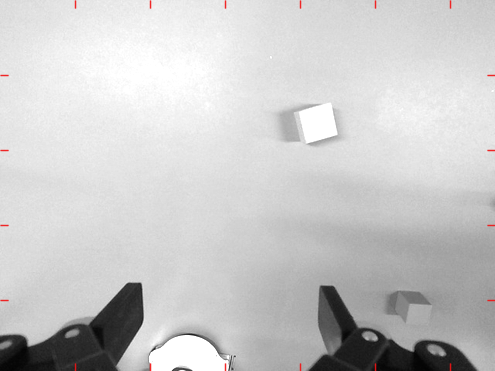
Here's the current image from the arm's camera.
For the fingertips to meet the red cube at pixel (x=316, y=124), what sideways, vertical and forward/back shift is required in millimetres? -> 129 to the right, then 144 up, then 387 forward
